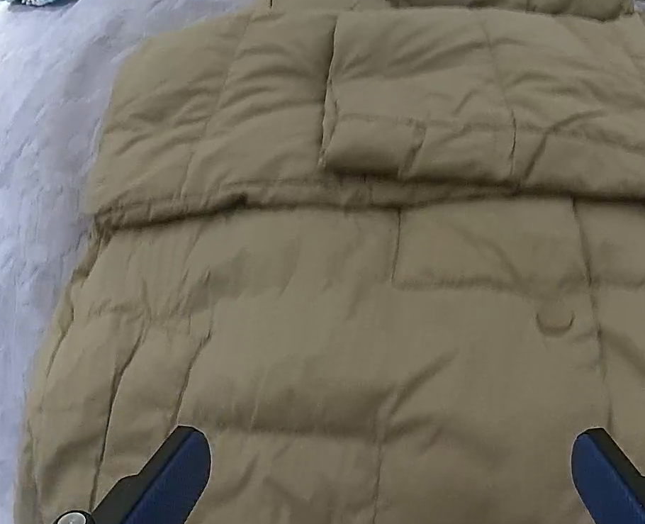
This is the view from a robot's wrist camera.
Work out whether the spot at pixel (266, 359) or the spot at pixel (460, 377) is the more distant one. Format: JSON -> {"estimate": "spot at pixel (266, 359)"}
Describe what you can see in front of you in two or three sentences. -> A tan, padded item with stitched seams, which looks like a puffer jacket, is spread out and partly folded over near the top. It lies on a pale lavender, textured cloth that shows at the left. My two gripper fingers, with blue pads, reach in at the bottom of the view.
What's the camera's distance to the spot at pixel (172, 378)? I need it in metres. Format: JSON -> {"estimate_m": 0.190}
Camera-to-tan puffer jacket at (456, 331) range? I need it in metres. Format: JSON -> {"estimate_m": 0.166}
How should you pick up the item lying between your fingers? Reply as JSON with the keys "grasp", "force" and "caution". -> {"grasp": "pinch a raised fold or edge of the fabric", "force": "gentle but firm enough that the fabric does not slip", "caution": "lift slowly so you do not snag the stitching or grab the cloth underneath"}
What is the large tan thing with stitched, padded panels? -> A padded garment, likely a puffer jacket
